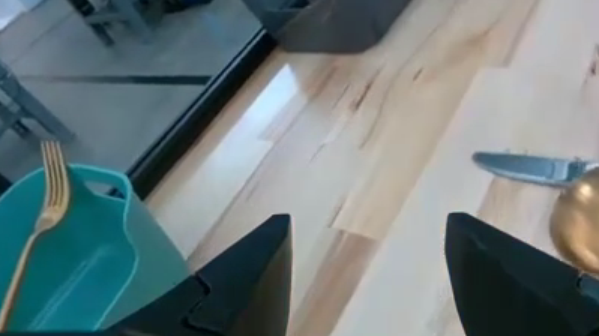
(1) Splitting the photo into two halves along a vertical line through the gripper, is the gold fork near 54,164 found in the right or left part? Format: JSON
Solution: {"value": "left"}
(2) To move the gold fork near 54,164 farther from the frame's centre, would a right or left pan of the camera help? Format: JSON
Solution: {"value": "right"}
